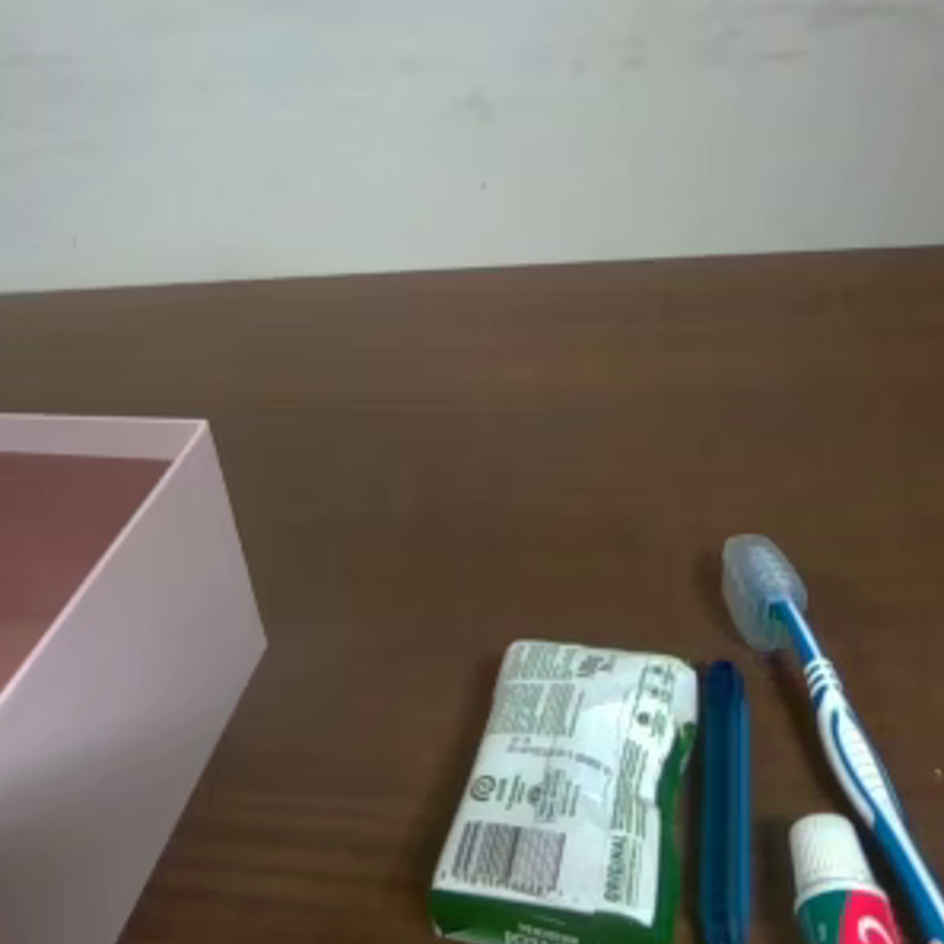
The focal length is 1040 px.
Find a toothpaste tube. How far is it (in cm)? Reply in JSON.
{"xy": [843, 904], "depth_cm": 22.9}
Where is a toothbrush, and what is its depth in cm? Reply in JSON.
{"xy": [764, 586], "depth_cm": 32.5}
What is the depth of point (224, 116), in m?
0.603
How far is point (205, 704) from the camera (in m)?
0.315
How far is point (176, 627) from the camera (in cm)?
29.5
